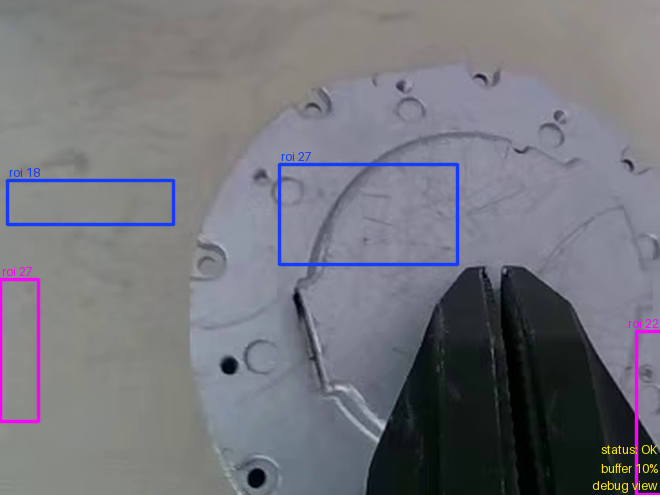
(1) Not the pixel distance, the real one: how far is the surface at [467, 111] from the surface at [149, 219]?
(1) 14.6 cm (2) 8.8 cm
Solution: 2
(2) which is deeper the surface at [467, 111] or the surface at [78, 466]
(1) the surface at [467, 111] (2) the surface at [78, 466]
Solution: 2
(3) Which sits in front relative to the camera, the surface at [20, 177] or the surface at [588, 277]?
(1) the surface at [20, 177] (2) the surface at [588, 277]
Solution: 2
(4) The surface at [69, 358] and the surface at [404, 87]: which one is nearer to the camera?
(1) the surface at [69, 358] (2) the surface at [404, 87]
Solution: 2
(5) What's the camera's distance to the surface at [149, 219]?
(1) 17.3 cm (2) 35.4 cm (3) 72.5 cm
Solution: 1
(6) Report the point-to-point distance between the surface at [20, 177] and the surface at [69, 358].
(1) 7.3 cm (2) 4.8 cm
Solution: 2
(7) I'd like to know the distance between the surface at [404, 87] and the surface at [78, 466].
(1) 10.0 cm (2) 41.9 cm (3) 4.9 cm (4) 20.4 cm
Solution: 1
